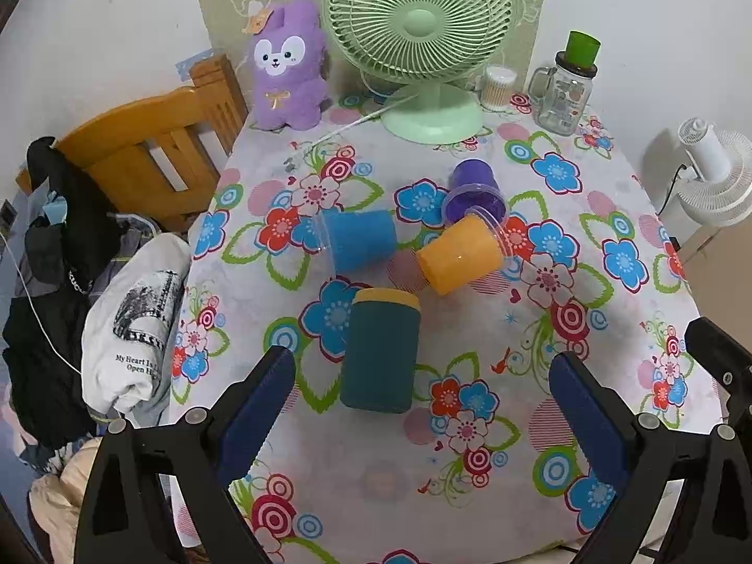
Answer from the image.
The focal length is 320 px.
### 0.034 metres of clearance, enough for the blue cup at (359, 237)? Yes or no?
no

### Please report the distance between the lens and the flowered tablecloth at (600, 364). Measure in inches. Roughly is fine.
roughly 12 inches

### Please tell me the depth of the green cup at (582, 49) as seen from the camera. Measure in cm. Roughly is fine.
roughly 37 centimetres

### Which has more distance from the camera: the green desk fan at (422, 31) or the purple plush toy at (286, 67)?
the purple plush toy

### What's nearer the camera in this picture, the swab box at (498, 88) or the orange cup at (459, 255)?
the orange cup

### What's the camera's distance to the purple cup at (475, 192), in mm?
roughly 343 millimetres

